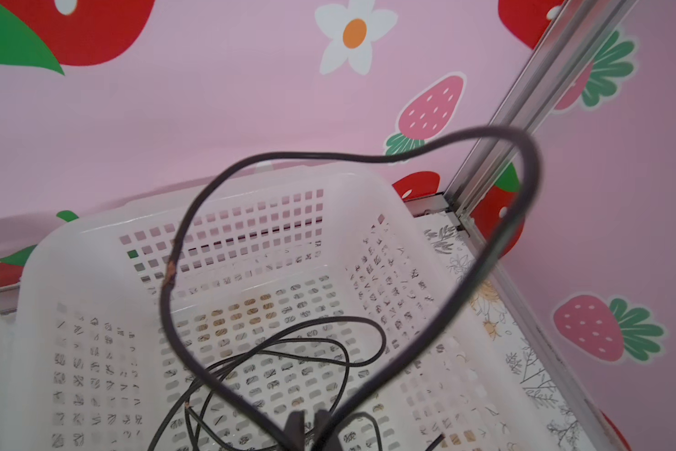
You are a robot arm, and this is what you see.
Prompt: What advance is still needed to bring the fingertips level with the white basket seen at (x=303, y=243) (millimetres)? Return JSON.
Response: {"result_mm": 208}

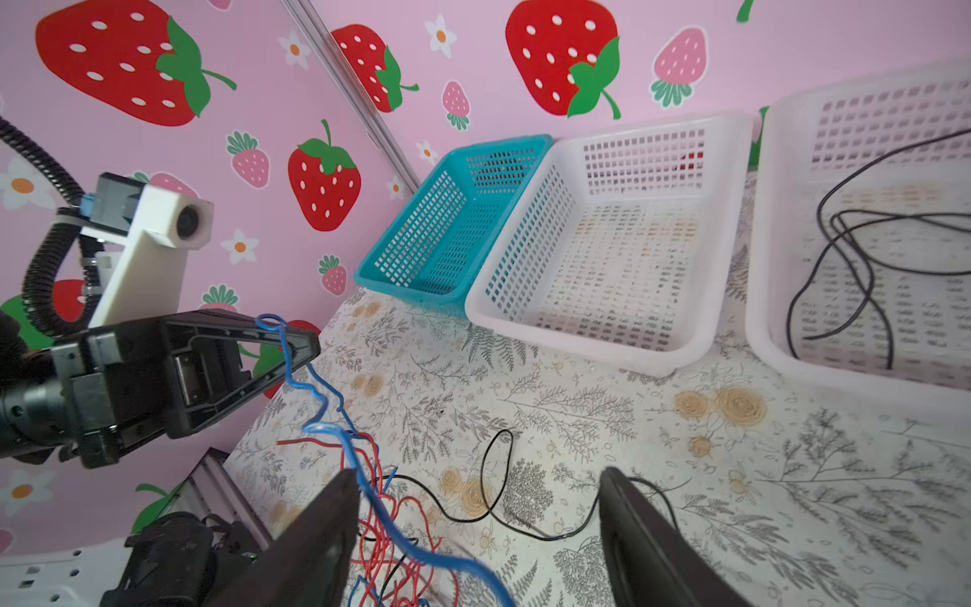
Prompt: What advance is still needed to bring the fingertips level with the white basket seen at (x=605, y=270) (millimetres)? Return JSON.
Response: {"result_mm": 386}

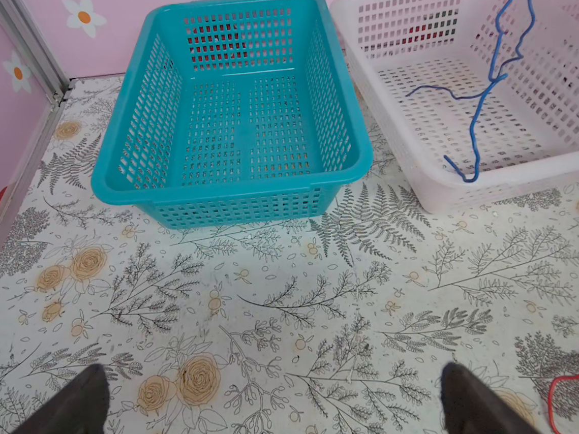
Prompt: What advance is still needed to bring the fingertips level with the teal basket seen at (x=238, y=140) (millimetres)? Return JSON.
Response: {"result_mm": 397}

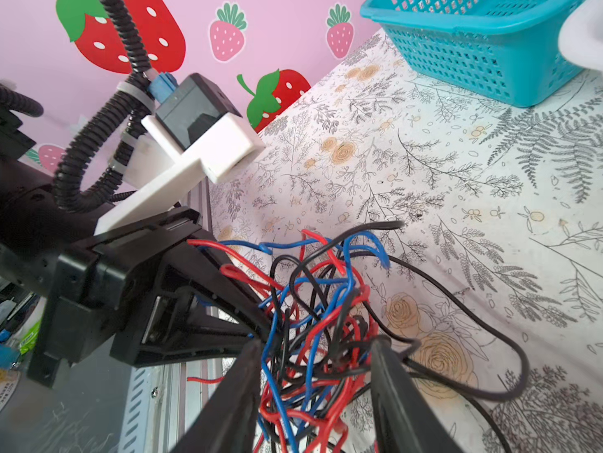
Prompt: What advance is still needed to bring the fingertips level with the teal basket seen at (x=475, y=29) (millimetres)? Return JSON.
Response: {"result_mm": 177}

